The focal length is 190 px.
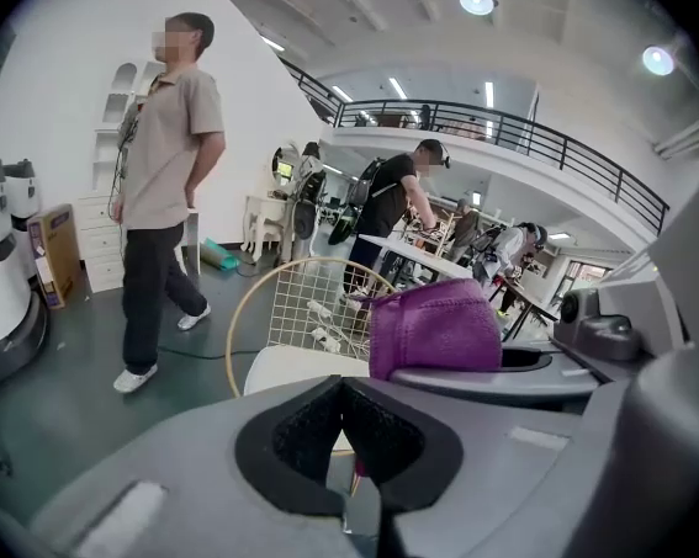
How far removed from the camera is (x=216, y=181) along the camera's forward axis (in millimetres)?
1605

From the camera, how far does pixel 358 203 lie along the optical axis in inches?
56.42

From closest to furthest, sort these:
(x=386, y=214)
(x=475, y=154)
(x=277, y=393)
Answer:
(x=277, y=393) → (x=386, y=214) → (x=475, y=154)

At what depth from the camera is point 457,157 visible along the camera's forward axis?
2.98m

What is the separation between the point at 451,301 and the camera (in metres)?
0.12

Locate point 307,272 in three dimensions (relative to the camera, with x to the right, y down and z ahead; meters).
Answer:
(-0.505, -0.077, 2.208)

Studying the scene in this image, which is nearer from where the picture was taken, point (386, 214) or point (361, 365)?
point (361, 365)

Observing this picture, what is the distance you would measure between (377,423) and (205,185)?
2341 mm

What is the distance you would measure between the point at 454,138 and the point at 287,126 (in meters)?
2.99

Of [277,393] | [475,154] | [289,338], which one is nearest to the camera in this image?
[277,393]

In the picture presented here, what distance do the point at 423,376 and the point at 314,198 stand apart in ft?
7.24

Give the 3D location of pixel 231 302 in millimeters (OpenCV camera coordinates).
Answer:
(-916, 175, 1279)

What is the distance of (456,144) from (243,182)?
369.4cm

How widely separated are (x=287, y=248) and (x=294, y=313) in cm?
111.6

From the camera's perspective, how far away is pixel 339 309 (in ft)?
5.54

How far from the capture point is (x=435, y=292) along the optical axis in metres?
0.12

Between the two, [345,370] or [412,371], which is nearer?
[412,371]

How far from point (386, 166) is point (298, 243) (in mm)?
1423

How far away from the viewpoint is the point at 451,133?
303.4 cm

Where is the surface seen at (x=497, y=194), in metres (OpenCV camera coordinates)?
(3.511, -2.046, 3.611)

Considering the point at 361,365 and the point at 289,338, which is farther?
the point at 289,338

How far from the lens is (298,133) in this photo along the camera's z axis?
213.3 cm

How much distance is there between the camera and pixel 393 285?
5.117 ft
